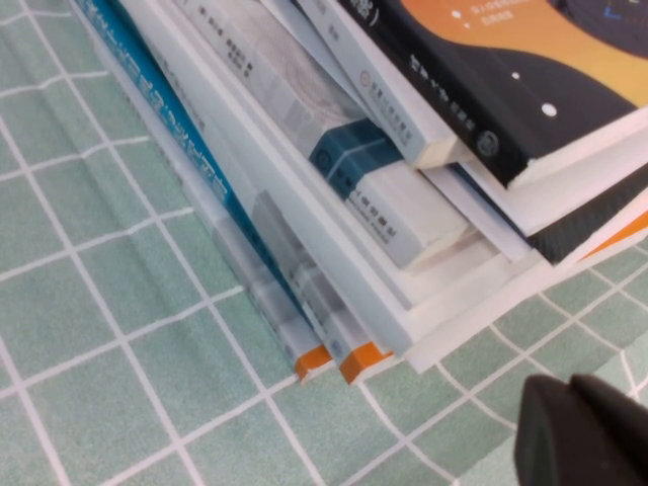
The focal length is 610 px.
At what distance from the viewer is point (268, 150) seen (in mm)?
191

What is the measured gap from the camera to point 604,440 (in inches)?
3.47

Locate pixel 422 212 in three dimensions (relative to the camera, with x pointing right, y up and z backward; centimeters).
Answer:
(3.0, 1.1, -17.5)

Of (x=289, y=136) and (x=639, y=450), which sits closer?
(x=639, y=450)

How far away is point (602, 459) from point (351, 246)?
0.107m

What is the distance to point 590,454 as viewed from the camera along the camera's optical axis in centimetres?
8.4

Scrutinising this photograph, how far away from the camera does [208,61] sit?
0.200 metres

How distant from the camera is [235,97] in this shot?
7.73 inches

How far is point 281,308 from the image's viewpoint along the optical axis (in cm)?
23.1

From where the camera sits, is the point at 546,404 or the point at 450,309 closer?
the point at 546,404

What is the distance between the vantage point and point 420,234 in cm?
17.1

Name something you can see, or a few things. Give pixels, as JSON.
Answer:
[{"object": "black book", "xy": [506, 61]}]

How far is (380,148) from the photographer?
181 millimetres

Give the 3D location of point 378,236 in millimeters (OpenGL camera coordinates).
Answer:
(18, 4, -180)

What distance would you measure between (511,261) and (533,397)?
0.259 feet

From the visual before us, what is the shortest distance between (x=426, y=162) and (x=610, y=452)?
0.099m

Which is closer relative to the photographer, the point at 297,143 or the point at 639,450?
the point at 639,450

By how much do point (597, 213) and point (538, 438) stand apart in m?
0.120
